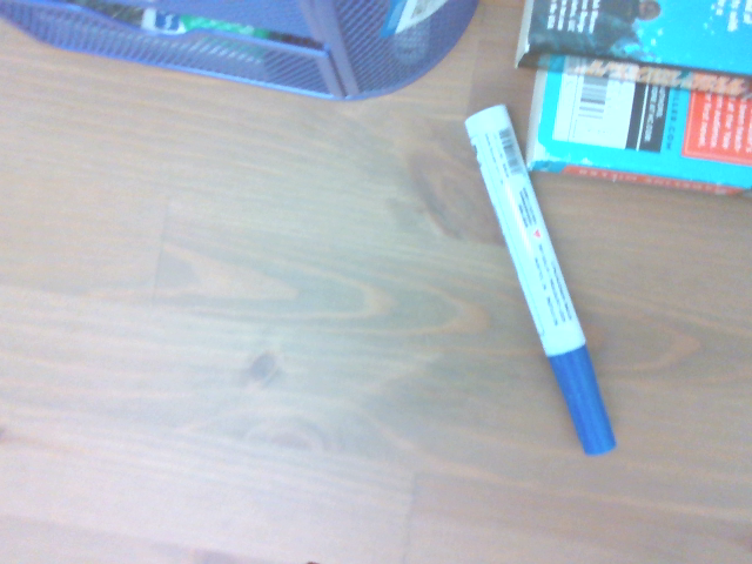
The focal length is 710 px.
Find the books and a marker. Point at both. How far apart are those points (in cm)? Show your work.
Books: at (640, 106), depth ≈ 25.8 cm
Marker: at (541, 276), depth ≈ 27.1 cm
Difference in the image plane ≈ 6.9 cm
Depth difference = 27.1 - 25.8 = 1.3 cm
Distance = √(difference in the image plane² + depth difference²) = √(6.9² + 1.3²) = 7.0 cm
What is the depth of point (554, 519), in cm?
28.7
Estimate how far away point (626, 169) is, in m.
0.260
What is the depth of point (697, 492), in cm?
28.5
